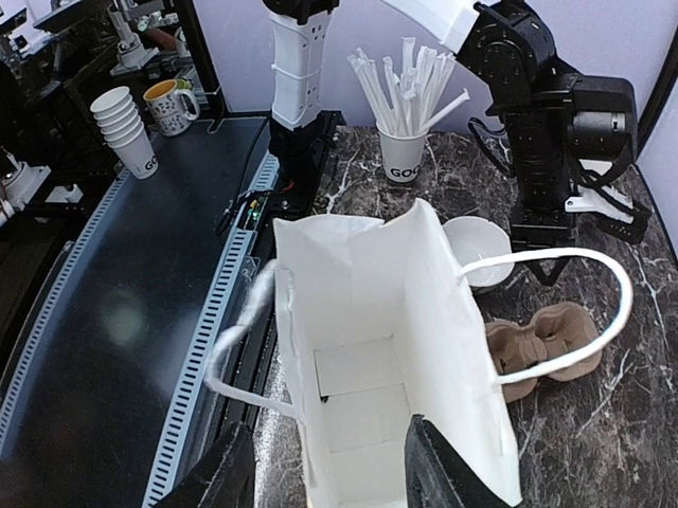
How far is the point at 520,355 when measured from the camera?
398mm

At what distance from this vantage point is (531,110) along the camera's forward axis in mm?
255

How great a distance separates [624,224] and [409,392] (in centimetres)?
30.7

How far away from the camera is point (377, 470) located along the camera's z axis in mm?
379

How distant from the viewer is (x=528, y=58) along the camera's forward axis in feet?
0.730

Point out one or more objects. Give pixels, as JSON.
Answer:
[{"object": "pulp two-cup carrier", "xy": [546, 344]}]

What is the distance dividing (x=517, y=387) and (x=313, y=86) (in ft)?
1.557

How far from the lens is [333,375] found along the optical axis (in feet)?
1.490

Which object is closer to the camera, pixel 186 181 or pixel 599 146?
pixel 599 146

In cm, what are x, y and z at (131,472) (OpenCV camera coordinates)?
(-27.2, 30.0, 38.8)

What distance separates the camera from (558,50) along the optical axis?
534mm

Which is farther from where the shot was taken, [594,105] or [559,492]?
[559,492]

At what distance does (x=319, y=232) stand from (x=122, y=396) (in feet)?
1.315

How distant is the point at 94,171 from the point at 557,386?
3.353 ft

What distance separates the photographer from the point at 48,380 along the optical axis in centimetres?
47.1

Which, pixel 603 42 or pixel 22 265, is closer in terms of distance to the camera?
pixel 603 42

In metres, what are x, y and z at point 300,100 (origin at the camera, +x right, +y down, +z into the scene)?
(-0.041, -0.219, 0.482)

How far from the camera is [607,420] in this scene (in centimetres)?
35.9
